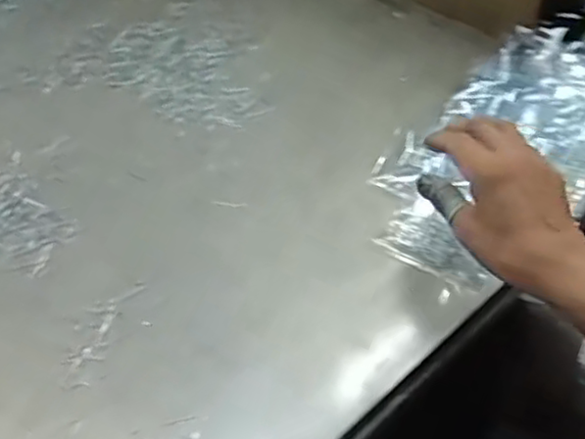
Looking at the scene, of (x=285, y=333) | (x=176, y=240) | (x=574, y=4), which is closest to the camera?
(x=285, y=333)

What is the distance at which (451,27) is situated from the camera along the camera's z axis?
778 millimetres

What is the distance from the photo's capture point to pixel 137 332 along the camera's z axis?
49.7 centimetres

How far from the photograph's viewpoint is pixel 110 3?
824 millimetres

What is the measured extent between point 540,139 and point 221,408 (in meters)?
0.357

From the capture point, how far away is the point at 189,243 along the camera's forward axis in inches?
21.85

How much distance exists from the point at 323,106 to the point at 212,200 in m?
0.166

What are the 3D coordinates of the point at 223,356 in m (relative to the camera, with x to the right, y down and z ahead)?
(-0.049, 0.097, 0.485)

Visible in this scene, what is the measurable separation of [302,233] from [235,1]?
0.384 meters

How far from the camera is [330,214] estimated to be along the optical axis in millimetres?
572

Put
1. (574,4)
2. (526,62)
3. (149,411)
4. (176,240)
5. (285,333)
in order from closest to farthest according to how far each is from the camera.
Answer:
1. (149,411)
2. (285,333)
3. (176,240)
4. (526,62)
5. (574,4)

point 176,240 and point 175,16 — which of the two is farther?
point 175,16

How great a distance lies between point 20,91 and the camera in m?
0.710

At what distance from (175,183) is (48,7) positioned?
0.375 metres

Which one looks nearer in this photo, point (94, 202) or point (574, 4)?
point (94, 202)

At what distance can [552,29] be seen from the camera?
0.750 meters

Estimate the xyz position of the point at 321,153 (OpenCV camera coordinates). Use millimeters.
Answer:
(27, -60, 625)

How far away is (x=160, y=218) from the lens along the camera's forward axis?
57.5cm

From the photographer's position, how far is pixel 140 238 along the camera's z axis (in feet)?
1.837

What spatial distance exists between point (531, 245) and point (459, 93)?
29.2 centimetres

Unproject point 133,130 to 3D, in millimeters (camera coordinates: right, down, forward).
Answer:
(-153, -85, 660)

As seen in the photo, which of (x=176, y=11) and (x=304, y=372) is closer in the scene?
(x=304, y=372)

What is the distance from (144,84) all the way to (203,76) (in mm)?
61
